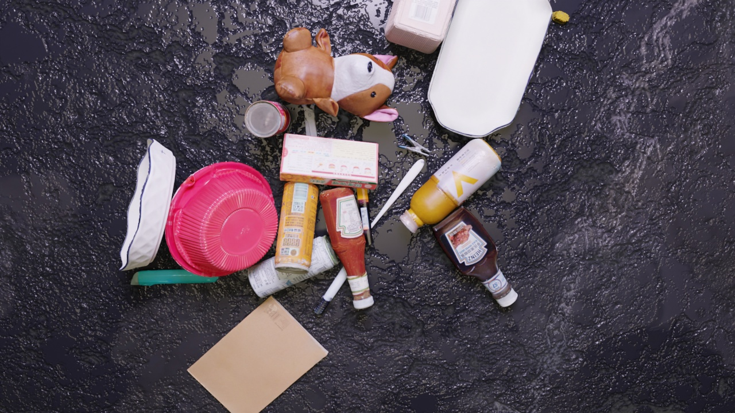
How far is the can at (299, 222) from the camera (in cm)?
85.7
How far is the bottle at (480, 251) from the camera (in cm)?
91.4
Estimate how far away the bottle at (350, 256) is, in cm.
88.3
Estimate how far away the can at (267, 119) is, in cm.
81.7
